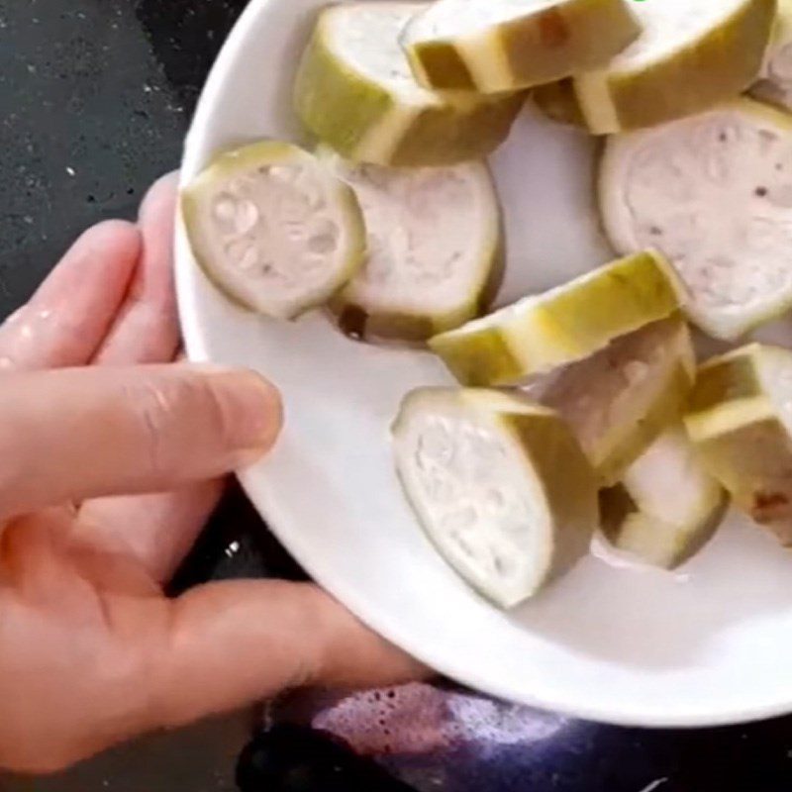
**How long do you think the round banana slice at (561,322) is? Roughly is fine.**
43 millimeters.

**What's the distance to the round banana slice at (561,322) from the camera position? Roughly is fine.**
415 millimeters.

